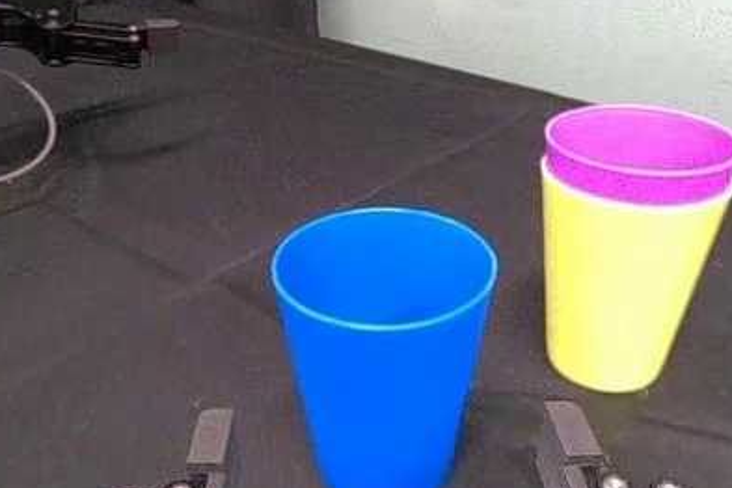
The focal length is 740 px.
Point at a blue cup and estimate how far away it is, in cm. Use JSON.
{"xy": [382, 287], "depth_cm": 24.5}
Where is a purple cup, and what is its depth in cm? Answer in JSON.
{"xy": [652, 144], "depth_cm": 27.1}
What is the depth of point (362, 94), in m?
0.575
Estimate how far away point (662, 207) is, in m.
0.224
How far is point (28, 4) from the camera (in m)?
0.393
